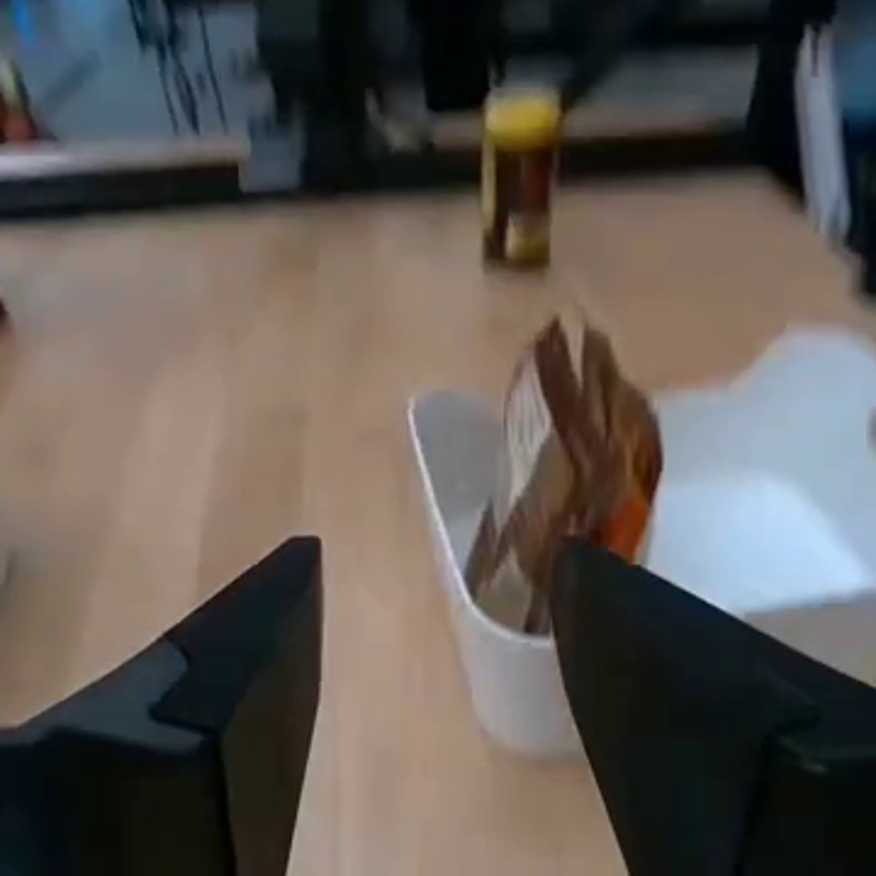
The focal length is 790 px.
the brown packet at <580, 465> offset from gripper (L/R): 5.7 centimetres to the right.
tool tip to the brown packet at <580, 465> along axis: 13.2 centimetres.
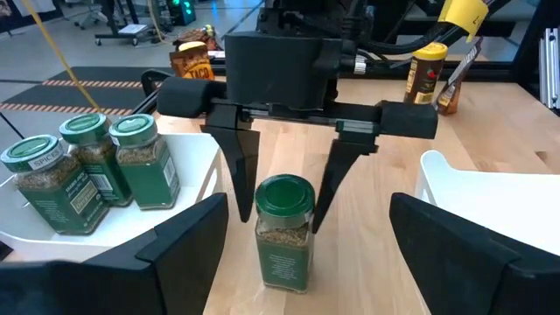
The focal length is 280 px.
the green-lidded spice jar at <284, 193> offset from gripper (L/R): 0.9 centimetres to the left.
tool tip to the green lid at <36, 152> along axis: 14.6 centimetres.
